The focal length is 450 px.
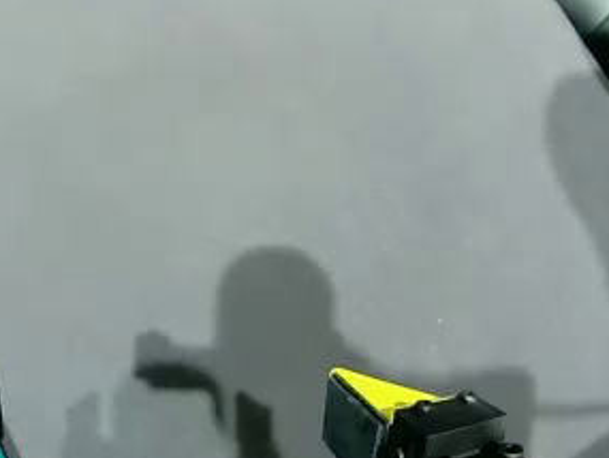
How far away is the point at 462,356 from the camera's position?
0.978ft

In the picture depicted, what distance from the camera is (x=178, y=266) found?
0.911 ft

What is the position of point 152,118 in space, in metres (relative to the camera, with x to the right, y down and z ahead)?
(-0.103, -0.077, 0.293)

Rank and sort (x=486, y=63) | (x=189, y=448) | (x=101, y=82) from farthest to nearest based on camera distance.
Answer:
(x=486, y=63)
(x=101, y=82)
(x=189, y=448)

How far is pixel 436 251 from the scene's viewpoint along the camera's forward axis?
308 mm

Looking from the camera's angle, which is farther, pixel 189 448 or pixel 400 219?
pixel 400 219

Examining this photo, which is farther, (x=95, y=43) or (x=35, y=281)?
(x=95, y=43)

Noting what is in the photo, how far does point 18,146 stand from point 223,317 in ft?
0.627

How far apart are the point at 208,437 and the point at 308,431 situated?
0.064 m

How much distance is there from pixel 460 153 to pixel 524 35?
160mm

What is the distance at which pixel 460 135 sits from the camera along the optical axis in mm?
330

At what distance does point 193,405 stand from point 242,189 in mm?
143

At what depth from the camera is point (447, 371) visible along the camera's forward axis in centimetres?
29.4

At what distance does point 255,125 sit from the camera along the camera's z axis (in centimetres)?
30.4

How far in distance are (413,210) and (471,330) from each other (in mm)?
94

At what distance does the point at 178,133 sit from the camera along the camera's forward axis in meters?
0.294

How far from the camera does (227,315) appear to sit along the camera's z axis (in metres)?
0.277

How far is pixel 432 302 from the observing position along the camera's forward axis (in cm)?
30.1

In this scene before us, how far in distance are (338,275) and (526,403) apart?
18.6 cm

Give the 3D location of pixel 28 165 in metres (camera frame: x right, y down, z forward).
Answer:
(-0.190, -0.045, 0.272)

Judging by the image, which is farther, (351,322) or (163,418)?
(351,322)

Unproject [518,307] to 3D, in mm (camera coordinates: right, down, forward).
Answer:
(165, 58, 312)

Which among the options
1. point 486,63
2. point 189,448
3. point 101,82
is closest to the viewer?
point 189,448
